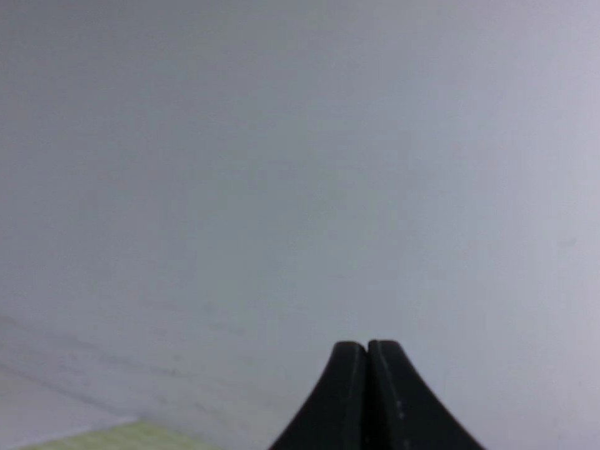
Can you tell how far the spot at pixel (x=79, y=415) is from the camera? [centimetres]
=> The spot at pixel (x=79, y=415) sits about 119.5 centimetres away.
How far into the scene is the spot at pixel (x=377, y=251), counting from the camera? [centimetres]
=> The depth is 90.6 centimetres.
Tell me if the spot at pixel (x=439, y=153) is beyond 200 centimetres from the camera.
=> No.
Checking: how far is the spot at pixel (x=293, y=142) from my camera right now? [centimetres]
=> About 99.7 centimetres.
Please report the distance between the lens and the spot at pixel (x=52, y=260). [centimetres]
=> Roughly 127.3 centimetres.
